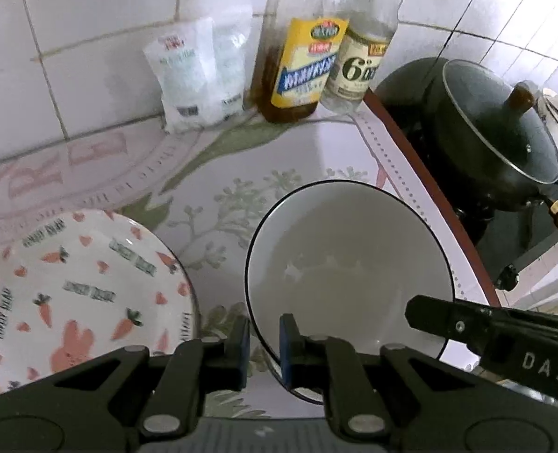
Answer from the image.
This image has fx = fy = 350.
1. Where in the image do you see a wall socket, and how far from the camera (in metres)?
I don't see a wall socket.
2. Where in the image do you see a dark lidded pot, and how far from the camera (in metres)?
(491, 131), 0.403 m
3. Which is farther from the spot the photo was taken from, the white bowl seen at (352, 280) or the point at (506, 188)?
The point at (506, 188)
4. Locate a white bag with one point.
(197, 74)
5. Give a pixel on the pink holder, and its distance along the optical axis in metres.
No pink holder in view, so I can't say.
